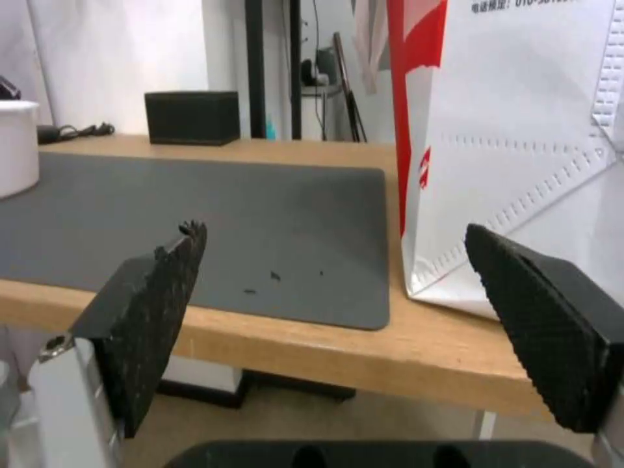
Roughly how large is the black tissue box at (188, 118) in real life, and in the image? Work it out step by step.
Physical size ~ 22.7 cm
Opposite edges: (147, 118), (238, 118)
Size in the image = 238 - 147 = 91 px
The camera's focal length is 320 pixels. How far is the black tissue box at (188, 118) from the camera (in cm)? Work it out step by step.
Distance from the camera = focal length * physical size / size in the image = 320 * 22.7 / 91 = 79.8 cm
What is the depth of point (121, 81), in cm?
92.4
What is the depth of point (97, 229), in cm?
39.4
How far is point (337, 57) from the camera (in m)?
2.679
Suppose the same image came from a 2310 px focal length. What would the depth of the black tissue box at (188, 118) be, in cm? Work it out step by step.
Distance from the camera = focal length * physical size / size in the image = 2310 * 22.7 / 91 = 576.2 cm
